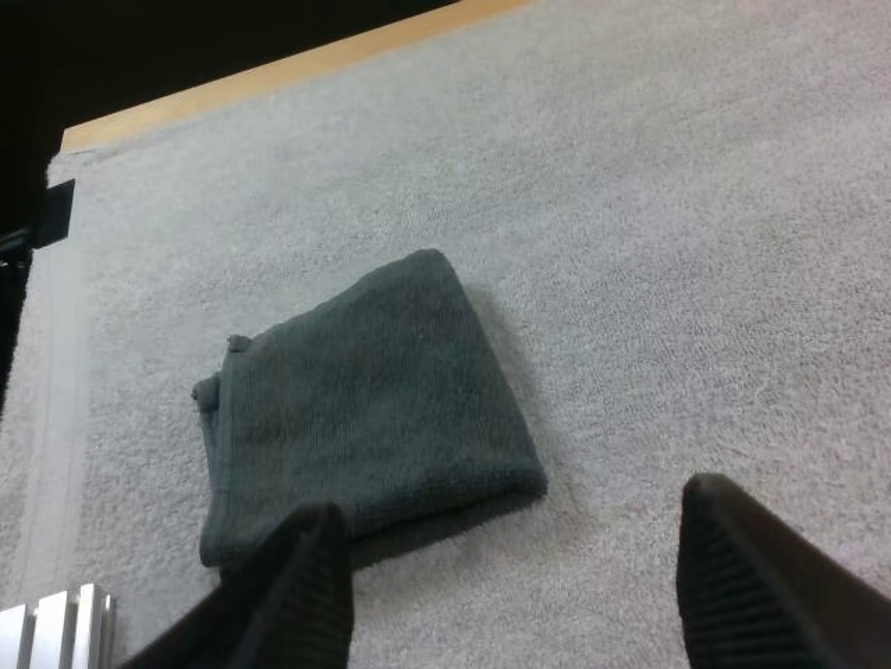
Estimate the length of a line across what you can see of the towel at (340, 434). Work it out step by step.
True span ≈ 15.4 cm
Opposite edges: (211, 491), (497, 366)
Span in the image = √((497 − 211)² + (491 − 366)²) = 312 px
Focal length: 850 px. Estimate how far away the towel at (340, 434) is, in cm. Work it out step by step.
Depth = focal length × true span ÷ span in the image = 850 × 15.4 ÷ 312 = 42.0 cm
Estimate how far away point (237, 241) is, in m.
0.60
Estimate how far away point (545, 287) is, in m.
0.48
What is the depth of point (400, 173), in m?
0.60
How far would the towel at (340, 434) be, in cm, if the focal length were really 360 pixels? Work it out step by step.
Depth = focal length × true span ÷ span in the image = 360 × 15.4 ÷ 312 = 17.8 cm
